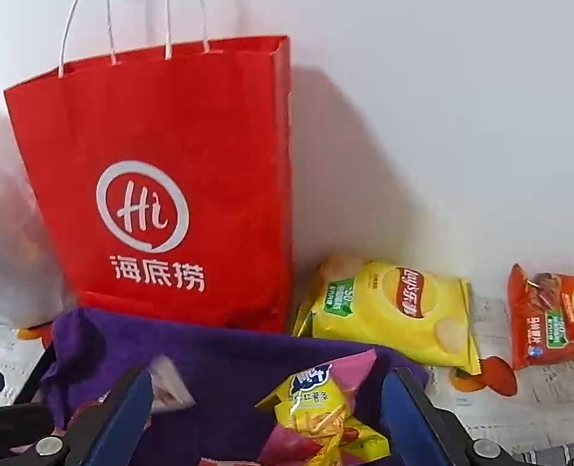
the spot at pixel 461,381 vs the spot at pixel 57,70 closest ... The spot at pixel 57,70
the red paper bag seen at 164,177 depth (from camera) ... 0.258 m
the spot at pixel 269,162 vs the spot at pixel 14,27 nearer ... The spot at pixel 269,162
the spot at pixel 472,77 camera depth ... 0.295 m
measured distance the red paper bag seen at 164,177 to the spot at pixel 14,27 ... 0.284 m
